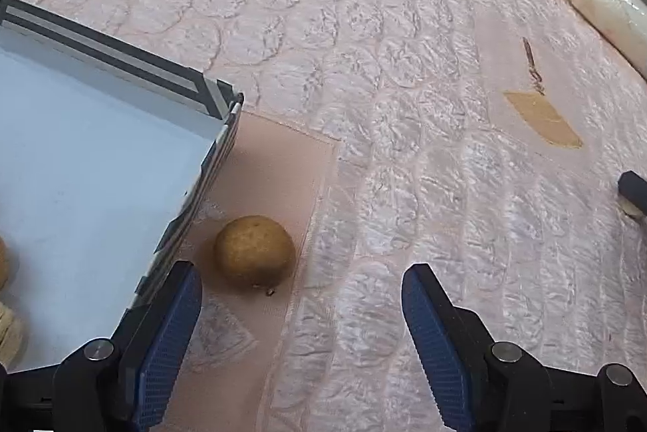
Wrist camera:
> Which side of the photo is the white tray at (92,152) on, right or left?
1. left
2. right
1. left
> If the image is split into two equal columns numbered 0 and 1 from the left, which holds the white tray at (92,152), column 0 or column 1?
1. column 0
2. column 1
1. column 0
